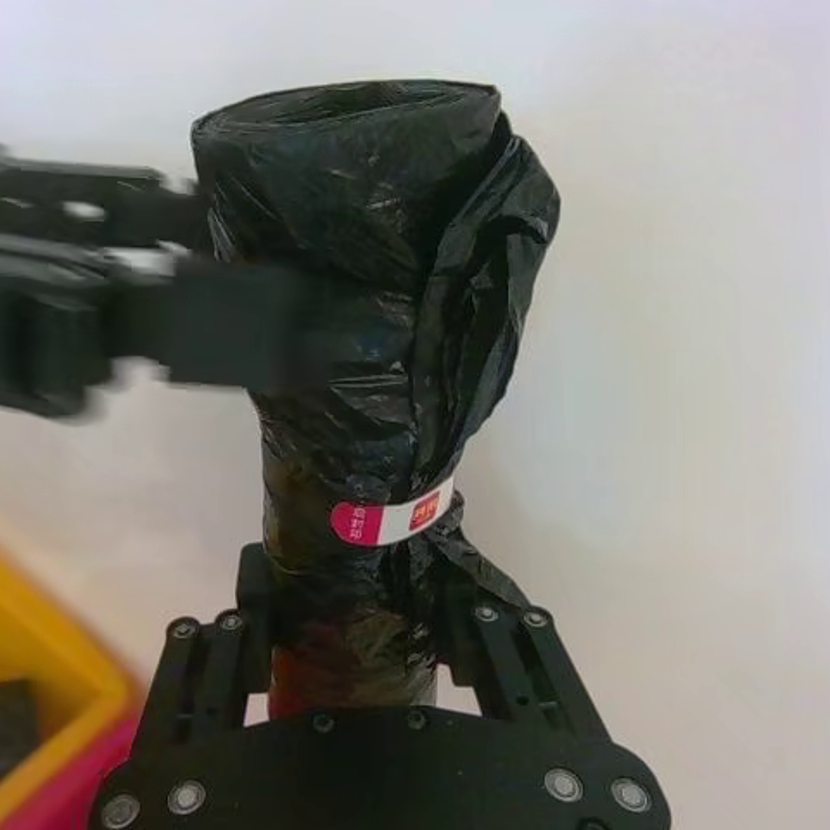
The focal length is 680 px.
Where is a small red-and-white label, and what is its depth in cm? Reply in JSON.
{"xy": [391, 517], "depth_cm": 14.1}
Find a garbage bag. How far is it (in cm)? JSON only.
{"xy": [367, 348], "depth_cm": 11.7}
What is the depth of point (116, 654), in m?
0.323
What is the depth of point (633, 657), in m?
0.201
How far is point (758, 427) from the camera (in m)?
0.168
